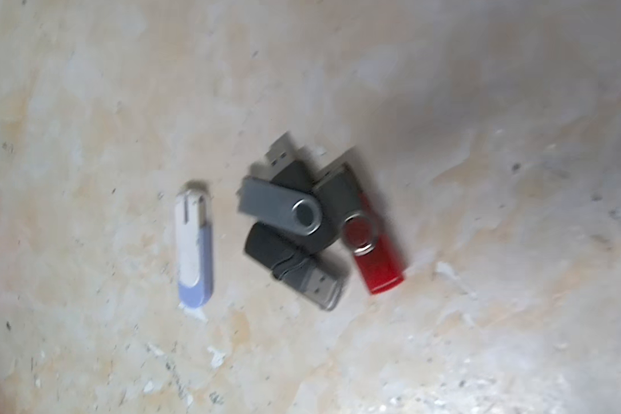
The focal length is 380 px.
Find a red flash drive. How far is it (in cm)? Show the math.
Location: (341, 197)
Endpoints: (326, 171), (392, 287)
Apparent size = √((392 - 326)² + (287 - 171)²) = 133 px
Actual size ≈ 5.5 cm
Distance = focal length · actual size / apparent size = 380 · 5.5 / 133 = 15.7 cm
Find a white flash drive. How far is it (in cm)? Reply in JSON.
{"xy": [192, 201], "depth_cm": 20.0}
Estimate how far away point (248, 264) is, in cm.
20.2
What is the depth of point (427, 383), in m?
0.172
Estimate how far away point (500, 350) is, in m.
0.159
